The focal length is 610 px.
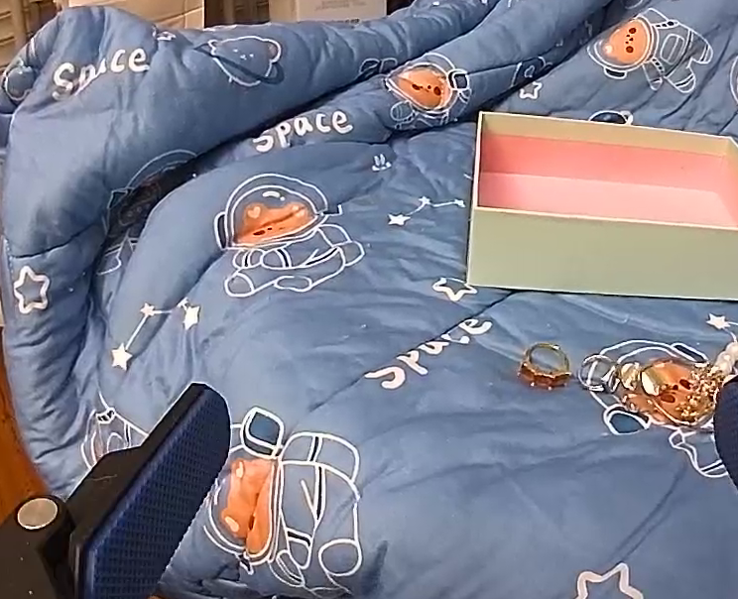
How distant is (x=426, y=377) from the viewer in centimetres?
27.1

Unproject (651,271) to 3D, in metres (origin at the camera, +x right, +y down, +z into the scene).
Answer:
(0.154, -0.013, 0.308)

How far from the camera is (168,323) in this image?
32.5 centimetres

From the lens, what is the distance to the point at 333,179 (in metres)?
0.404

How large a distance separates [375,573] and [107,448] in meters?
0.181

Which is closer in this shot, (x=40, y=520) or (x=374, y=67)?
(x=40, y=520)

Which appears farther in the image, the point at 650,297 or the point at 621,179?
the point at 621,179

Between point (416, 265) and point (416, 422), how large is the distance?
11.7 centimetres

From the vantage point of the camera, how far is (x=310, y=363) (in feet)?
0.915

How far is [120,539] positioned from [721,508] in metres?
0.213

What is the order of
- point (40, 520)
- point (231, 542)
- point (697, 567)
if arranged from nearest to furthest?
point (40, 520) < point (697, 567) < point (231, 542)

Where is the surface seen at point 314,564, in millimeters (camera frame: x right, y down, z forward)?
(-25, 107, 229)

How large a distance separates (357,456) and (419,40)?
0.393 m

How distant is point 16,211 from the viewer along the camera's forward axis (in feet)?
1.088

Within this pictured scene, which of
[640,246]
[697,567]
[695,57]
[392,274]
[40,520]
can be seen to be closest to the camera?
[40,520]

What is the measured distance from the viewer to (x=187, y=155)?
388 mm

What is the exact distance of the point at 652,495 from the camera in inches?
8.25

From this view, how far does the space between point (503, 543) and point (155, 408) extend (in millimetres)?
190

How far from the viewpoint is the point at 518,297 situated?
0.328m

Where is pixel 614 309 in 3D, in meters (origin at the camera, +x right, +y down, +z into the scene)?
(0.132, 0.008, 0.312)

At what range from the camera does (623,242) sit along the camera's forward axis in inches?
11.82

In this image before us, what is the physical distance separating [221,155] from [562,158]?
0.250 metres

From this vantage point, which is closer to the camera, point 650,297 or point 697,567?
point 697,567
